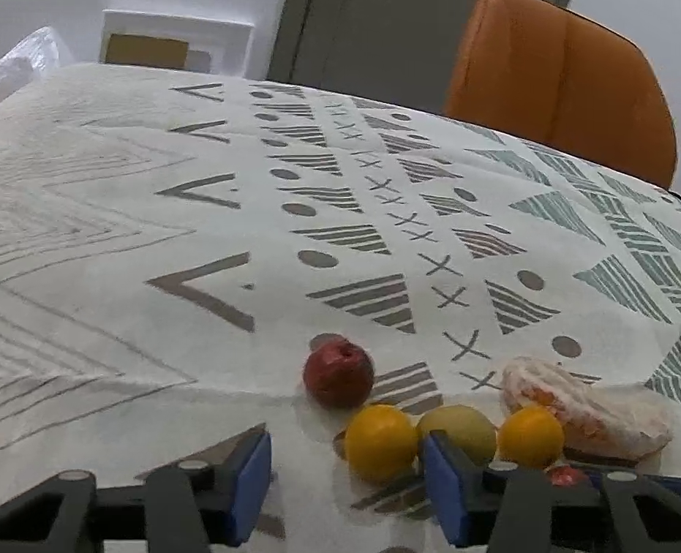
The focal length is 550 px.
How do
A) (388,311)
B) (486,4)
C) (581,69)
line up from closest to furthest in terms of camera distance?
1. (388,311)
2. (486,4)
3. (581,69)

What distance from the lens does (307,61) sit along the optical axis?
5.272 feet

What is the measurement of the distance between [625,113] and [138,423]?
2.991 feet

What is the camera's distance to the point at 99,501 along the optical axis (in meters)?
0.086

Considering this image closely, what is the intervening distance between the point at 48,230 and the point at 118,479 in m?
0.133

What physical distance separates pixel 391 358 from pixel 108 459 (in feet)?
0.395

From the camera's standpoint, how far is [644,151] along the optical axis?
813mm

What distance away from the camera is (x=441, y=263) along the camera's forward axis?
10.72 inches

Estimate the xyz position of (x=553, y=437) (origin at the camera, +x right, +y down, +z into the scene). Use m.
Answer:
(0.077, 0.058, 0.181)

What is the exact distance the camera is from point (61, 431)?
0.491 feet

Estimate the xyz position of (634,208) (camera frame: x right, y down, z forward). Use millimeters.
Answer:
(281, -70, 467)

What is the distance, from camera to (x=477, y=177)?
1.304 feet

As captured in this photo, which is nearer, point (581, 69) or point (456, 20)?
point (581, 69)

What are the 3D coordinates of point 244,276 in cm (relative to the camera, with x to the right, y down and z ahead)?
(-4.0, 0.0, 22.8)

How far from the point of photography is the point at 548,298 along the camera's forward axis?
0.288m

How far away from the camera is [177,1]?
1429 millimetres

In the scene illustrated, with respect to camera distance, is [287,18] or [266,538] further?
[287,18]

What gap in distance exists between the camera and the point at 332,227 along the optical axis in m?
0.283

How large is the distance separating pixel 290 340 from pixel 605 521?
149mm

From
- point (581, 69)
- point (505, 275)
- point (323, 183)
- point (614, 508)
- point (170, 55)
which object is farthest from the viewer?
point (170, 55)

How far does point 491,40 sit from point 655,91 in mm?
362

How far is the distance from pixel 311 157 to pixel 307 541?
0.261m

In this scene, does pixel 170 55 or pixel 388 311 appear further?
pixel 170 55
